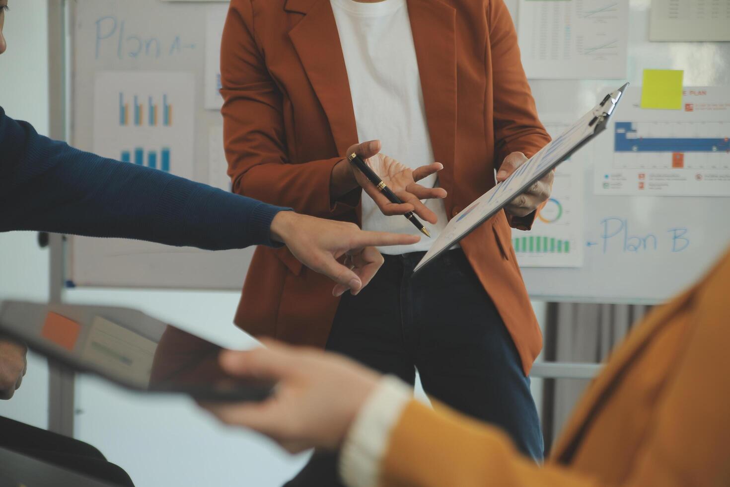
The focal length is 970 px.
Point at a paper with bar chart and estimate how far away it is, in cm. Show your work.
Pixel: (557, 218)
Edge pixels: (545, 267), (567, 126)
Size in pixels = sqrt((567 - 545)^2 + (267 - 126)^2) = 143 px
Real size ≈ 27.0 cm
Distance = focal length * real size / size in pixels = 970 * 27.0 / 143 = 183.1 cm
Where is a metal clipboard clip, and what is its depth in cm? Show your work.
Pixel: (607, 107)
Edge pixels: (590, 126), (626, 82)
Size in pixels = sqrt((626 - 590)^2 + (126 - 82)^2) = 57 px
Real size ≈ 5.5 cm
Distance = focal length * real size / size in pixels = 970 * 5.5 / 57 = 93.6 cm
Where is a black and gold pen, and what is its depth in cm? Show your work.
Pixel: (385, 190)
Edge pixels: (350, 154), (430, 236)
Size in pixels = sqrt((430 - 350)^2 + (236 - 154)^2) = 115 px
Real size ≈ 13.4 cm
Distance = focal length * real size / size in pixels = 970 * 13.4 / 115 = 113.0 cm
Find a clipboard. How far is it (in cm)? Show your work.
Pixel: (525, 176)
Edge pixels: (414, 269), (627, 85)
Size in pixels = sqrt((627 - 414)^2 + (269 - 85)^2) = 281 px
Real size ≈ 28.3 cm
Distance = focal length * real size / size in pixels = 970 * 28.3 / 281 = 97.7 cm
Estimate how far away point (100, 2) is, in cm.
190.3
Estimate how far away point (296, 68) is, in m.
1.243
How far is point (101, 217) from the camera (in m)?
1.185
